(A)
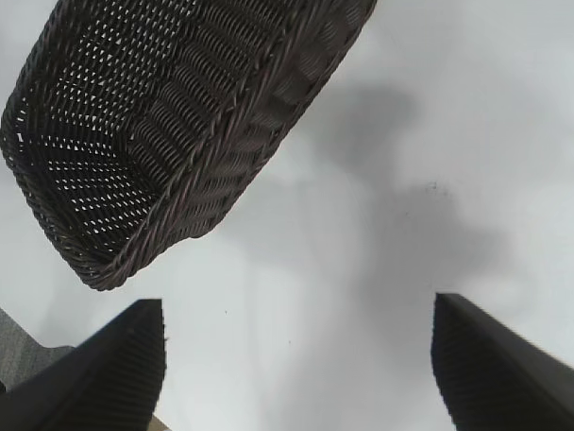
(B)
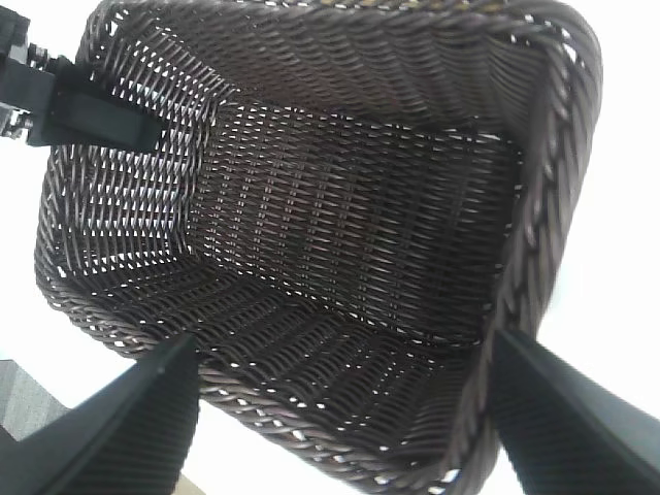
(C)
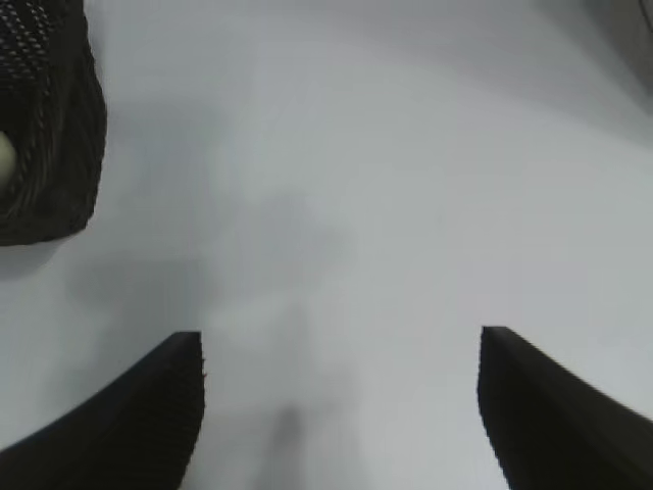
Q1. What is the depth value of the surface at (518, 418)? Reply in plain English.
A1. The distance from the camera to the surface at (518, 418) is 10.0 cm.

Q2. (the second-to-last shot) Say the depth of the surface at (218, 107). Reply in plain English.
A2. The depth of the surface at (218, 107) is 39.6 cm.

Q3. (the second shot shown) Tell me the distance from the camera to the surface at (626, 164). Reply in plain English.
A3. From where the picture was taken, the surface at (626, 164) is about 27.4 cm away.

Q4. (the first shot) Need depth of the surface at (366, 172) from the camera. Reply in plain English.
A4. The surface at (366, 172) has a depth from the camera of 32.2 cm.

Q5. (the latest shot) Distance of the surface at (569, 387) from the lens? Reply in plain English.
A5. The surface at (569, 387) has a depth from the camera of 9.2 cm.

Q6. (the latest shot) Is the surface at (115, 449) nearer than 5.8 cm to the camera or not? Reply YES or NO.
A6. NO

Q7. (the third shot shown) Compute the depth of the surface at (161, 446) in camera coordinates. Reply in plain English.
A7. Looking through the camera, the surface at (161, 446) is about 9.7 cm away.

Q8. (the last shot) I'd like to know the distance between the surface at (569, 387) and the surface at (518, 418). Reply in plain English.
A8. From the surface at (569, 387) to the surface at (518, 418) it is 1.3 cm.

